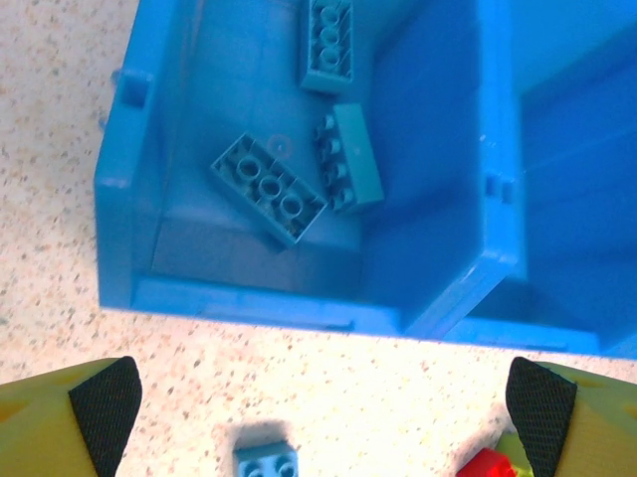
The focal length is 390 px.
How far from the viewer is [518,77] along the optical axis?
32.6 centimetres

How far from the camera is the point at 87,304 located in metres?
0.200

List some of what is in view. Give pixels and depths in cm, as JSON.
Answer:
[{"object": "bright-blue plastic tray", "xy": [249, 303], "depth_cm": 17.6}]

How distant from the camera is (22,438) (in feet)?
0.195

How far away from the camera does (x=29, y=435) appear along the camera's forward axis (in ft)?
0.199

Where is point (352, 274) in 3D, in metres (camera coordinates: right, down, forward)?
(0.022, 0.024, 0.252)

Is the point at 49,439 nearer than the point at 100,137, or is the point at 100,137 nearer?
the point at 49,439

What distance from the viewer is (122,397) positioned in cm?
8.7

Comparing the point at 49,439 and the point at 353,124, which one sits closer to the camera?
the point at 49,439

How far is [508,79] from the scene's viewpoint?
18.1 cm

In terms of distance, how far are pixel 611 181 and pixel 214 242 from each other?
266mm

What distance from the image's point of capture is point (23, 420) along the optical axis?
64 mm

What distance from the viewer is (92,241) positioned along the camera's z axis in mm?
207

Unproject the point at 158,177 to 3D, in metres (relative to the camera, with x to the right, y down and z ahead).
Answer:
(-0.074, -0.028, 0.179)

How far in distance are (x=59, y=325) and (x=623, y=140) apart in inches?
14.21

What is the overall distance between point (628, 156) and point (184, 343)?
305 millimetres

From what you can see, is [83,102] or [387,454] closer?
[83,102]

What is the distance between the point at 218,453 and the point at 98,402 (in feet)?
0.511
